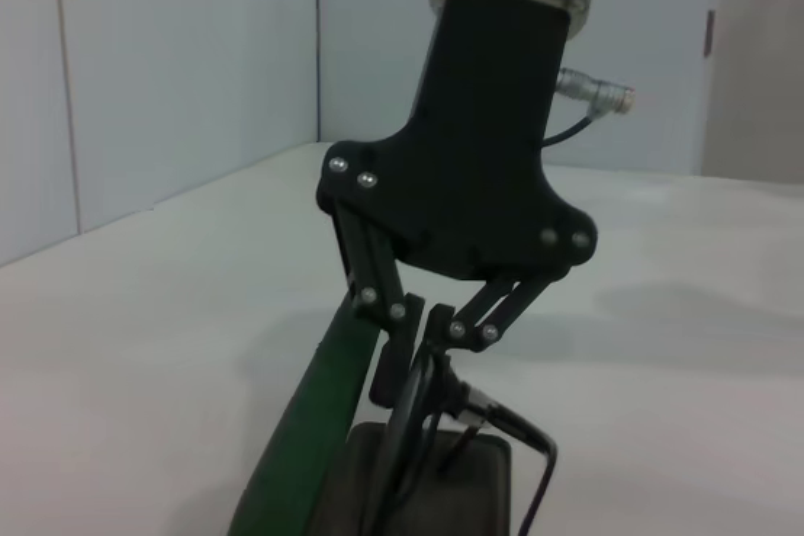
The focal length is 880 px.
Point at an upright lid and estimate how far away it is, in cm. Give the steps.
Location: (320, 419)
Edge pixels: (283, 413), (345, 442)
Apparent size = √((345 − 283)² + (442 − 413)²) = 68 px
True size ≈ 2.0 cm
Depth = focal length × true size / apparent size = 880 × 2.0 / 68 = 25.9 cm
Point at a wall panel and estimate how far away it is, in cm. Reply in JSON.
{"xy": [93, 57], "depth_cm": 63.8}
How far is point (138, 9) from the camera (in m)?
0.674
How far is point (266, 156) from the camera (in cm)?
89.1
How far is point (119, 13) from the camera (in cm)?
65.6
